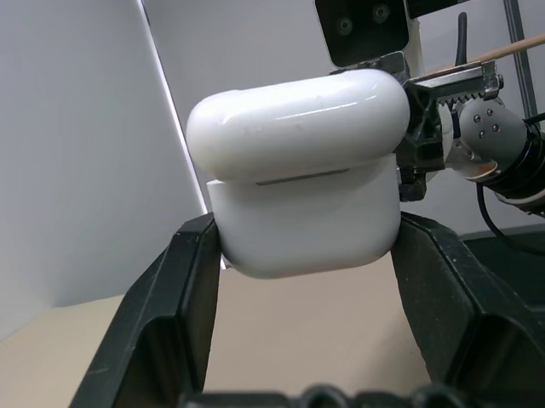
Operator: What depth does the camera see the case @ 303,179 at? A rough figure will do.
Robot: 3 inches from the camera.
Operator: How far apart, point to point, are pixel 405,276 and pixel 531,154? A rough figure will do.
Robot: Around 10 inches.
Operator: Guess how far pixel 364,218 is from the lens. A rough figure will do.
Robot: It's roughly 3 inches from the lens.
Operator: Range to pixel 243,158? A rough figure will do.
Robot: Roughly 3 inches from the viewpoint.
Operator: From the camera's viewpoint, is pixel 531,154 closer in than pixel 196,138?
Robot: no
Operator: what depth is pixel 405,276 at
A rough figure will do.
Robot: That's 3 inches.
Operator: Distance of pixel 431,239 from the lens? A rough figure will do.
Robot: That's 3 inches.
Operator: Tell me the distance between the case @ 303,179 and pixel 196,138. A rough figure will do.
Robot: It's about 1 inch.
